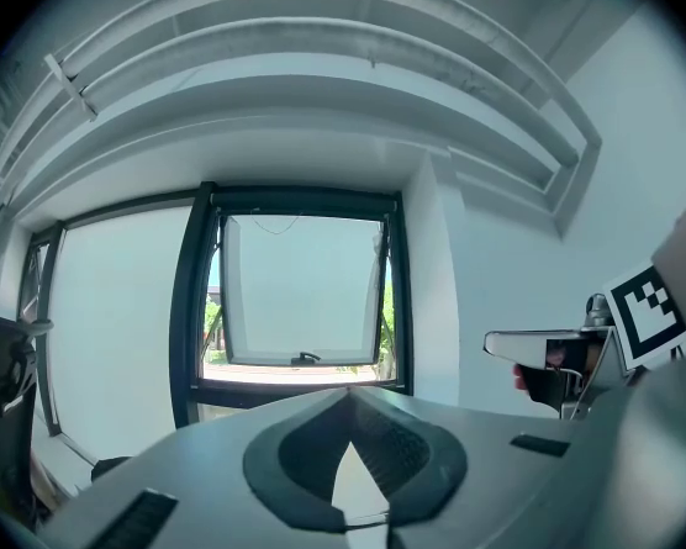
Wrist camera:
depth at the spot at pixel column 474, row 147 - 0.687 metres.
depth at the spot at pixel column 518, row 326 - 0.507 metres.
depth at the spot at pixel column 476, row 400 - 0.394 metres.
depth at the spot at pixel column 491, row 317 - 0.490 metres.
